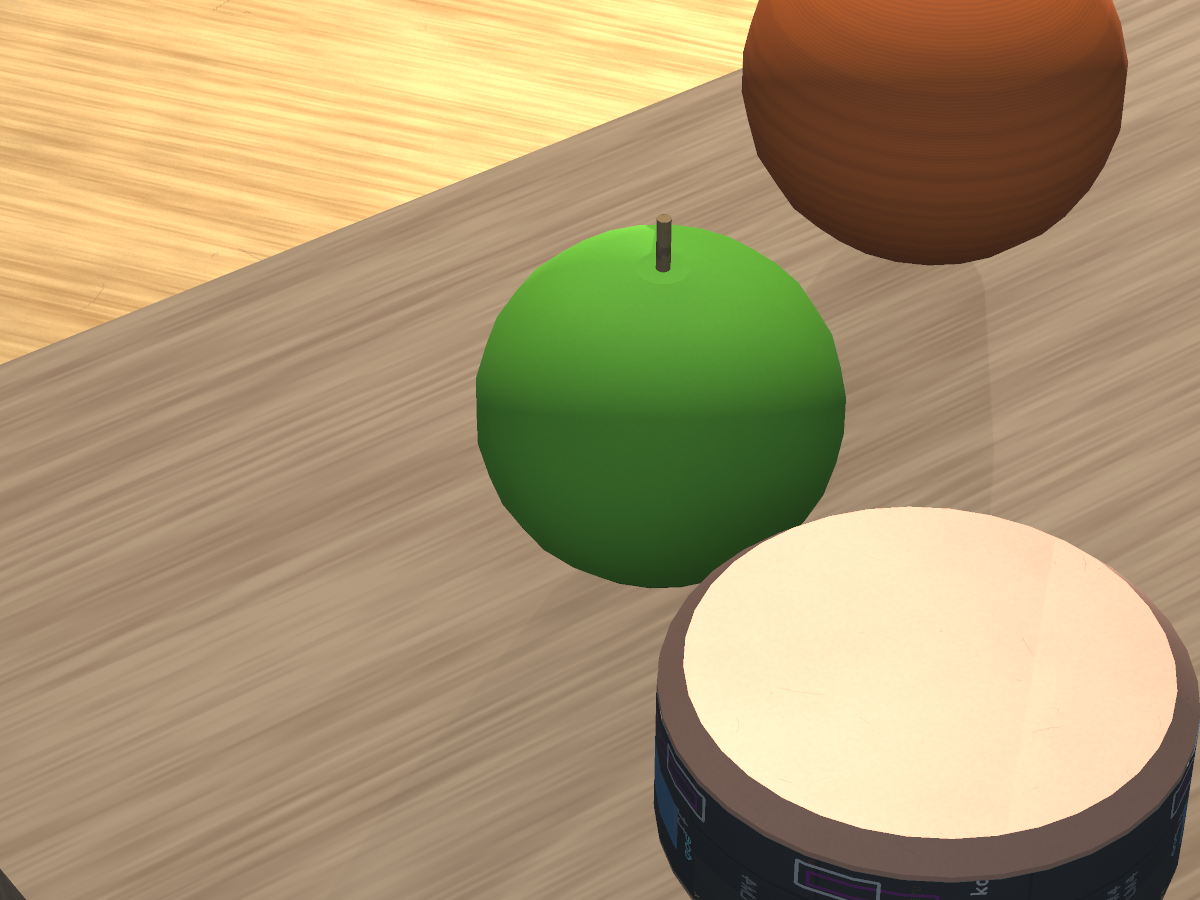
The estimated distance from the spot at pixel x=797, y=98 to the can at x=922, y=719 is 6 inches.
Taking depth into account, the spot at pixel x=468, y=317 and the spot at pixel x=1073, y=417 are 5 inches apart.
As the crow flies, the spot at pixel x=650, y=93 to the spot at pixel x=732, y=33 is 2 inches.
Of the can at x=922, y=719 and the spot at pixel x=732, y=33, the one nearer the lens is the can at x=922, y=719.
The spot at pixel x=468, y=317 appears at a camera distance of 28 inches.
